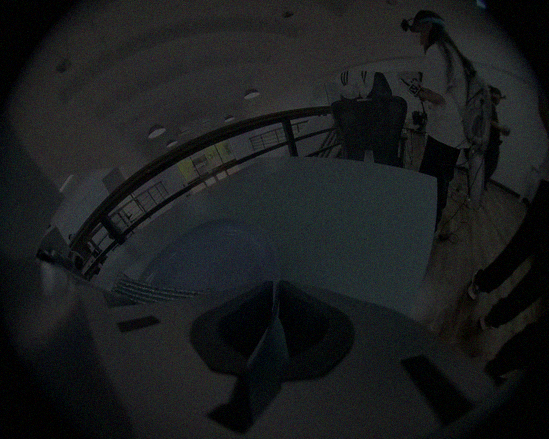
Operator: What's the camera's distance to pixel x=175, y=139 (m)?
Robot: 4.35 meters
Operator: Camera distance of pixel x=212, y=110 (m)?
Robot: 4.43 meters
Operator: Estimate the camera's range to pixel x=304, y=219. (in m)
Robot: 0.23 meters
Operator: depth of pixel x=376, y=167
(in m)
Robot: 0.30 meters
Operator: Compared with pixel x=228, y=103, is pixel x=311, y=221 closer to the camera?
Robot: yes
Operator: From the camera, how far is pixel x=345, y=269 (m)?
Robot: 0.14 meters
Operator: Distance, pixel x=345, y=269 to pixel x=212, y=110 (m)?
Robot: 7.15 meters
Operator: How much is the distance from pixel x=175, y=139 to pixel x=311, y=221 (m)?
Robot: 7.07 meters
